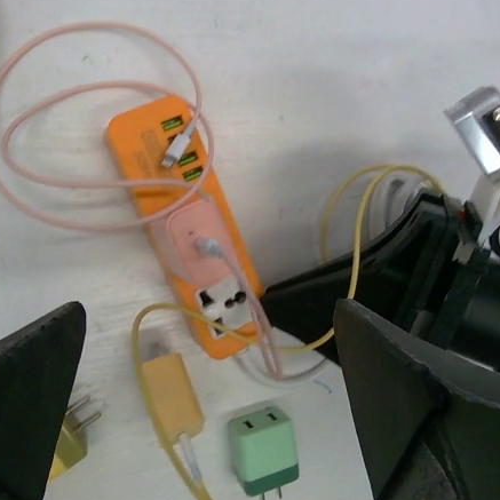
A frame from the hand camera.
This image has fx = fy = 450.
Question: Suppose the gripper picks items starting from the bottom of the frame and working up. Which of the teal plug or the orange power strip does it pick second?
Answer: The orange power strip.

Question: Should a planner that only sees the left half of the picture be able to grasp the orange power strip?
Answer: Yes.

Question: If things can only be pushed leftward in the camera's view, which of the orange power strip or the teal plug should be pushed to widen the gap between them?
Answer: The orange power strip.

